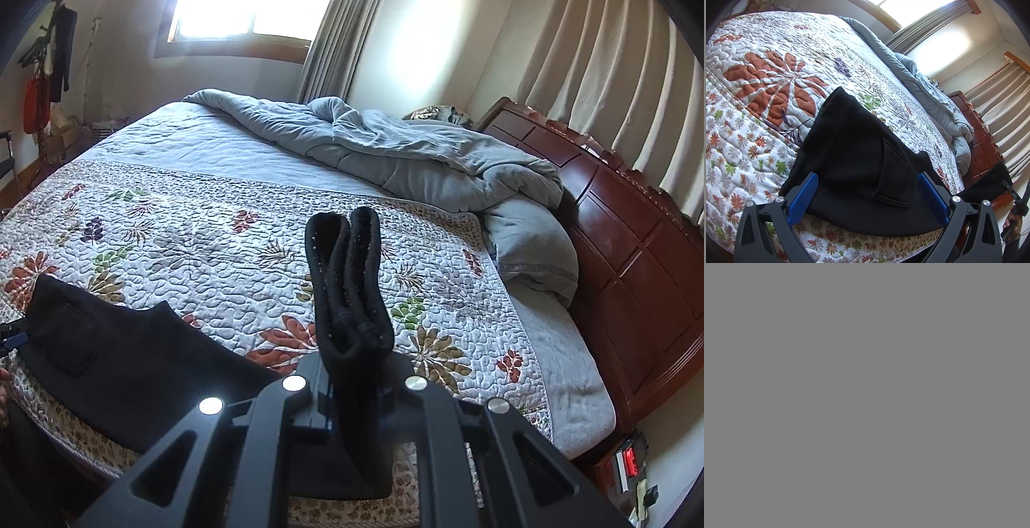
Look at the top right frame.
line length the black pants at column 860, row 161 to the quilted bed at column 766, row 101: 14.7 cm.
less depth (the black pants at column 860, row 161 vs the surface at column 914, row 58): The black pants at column 860, row 161.
distance camera to the quilted bed at column 766, row 101: 11.4 cm.
nearest to cam (the surface at column 863, row 101|the surface at column 839, row 100): The surface at column 839, row 100.
